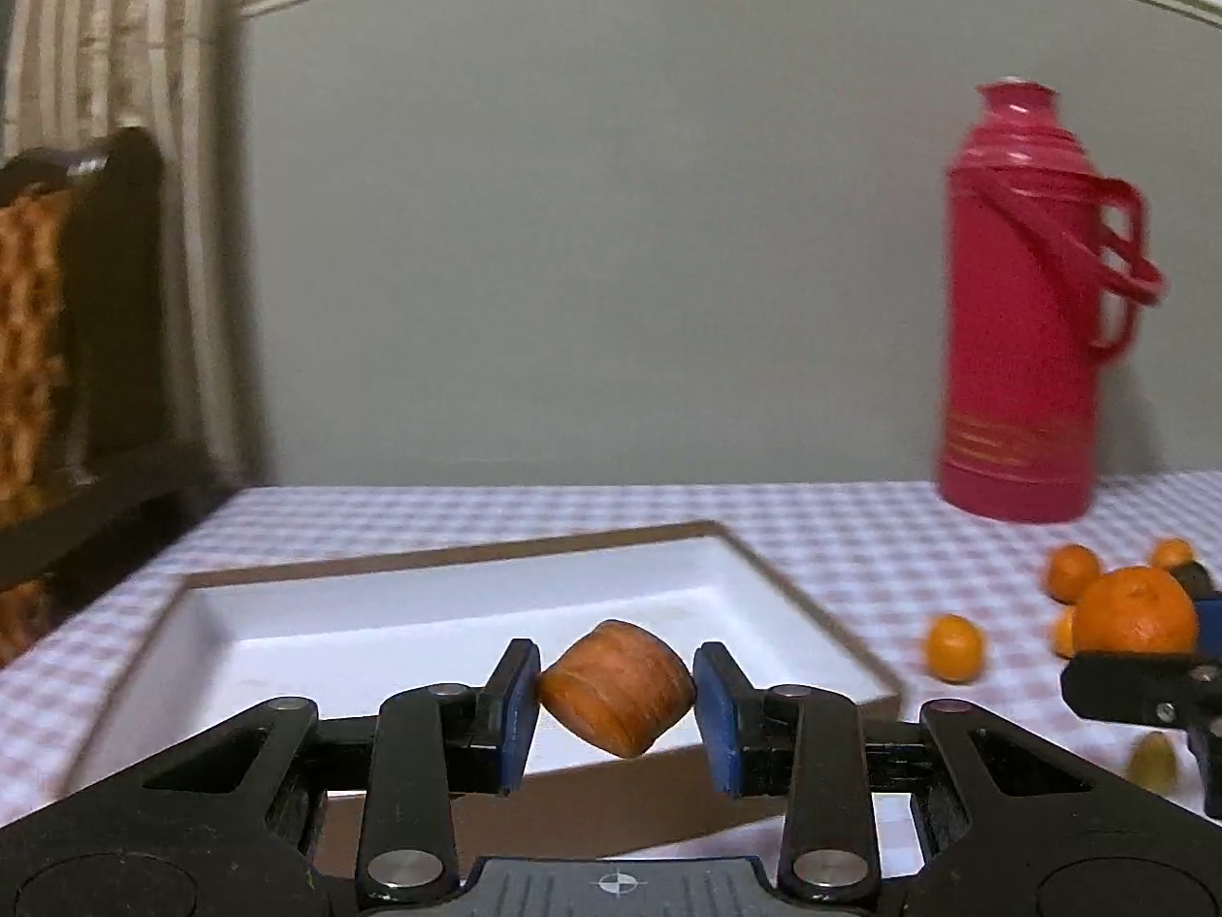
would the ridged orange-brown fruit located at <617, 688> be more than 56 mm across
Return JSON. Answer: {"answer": false}
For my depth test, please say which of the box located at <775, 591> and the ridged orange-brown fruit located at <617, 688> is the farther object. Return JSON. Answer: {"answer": "box"}
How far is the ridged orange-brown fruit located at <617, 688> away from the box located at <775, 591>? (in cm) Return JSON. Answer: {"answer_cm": 25.0}
